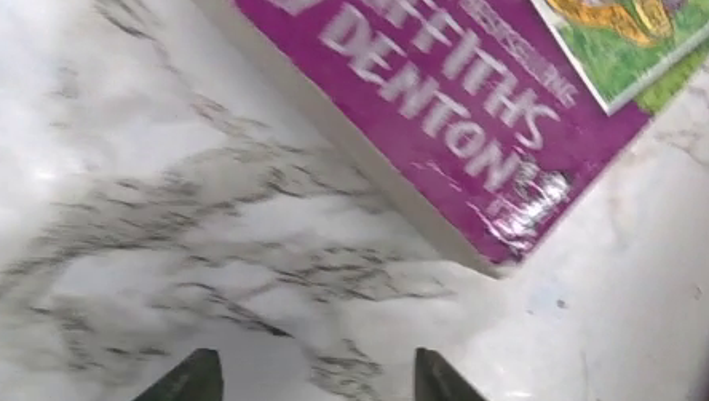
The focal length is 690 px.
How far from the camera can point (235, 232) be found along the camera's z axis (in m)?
0.165

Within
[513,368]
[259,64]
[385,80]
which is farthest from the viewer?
[513,368]

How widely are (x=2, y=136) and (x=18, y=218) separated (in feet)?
0.059

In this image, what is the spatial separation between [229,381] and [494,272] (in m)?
0.070

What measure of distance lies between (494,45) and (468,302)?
0.225 ft

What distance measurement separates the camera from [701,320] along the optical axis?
199 millimetres

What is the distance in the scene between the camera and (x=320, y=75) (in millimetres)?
136

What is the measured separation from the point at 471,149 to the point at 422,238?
0.038m

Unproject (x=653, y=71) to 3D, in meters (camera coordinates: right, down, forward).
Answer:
(0.064, -0.028, 0.152)

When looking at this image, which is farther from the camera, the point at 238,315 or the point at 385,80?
the point at 238,315

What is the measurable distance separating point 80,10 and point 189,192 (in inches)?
1.77

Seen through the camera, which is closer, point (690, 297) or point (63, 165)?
point (63, 165)

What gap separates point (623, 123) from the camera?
0.496 ft

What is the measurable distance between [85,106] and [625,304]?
0.149 meters

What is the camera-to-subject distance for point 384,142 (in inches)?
5.54

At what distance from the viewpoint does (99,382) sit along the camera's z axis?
15.9cm

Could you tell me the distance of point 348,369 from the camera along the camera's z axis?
0.174 m

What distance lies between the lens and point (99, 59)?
0.155 m

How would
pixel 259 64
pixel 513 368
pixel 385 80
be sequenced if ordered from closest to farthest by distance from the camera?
pixel 385 80
pixel 259 64
pixel 513 368

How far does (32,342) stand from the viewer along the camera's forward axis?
6.10 inches

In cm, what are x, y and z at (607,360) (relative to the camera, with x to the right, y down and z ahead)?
(7.2, 4.5, 19.3)

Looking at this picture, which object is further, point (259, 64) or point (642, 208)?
point (642, 208)

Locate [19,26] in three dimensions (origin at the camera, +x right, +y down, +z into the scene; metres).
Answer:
(-0.071, -0.037, 0.150)
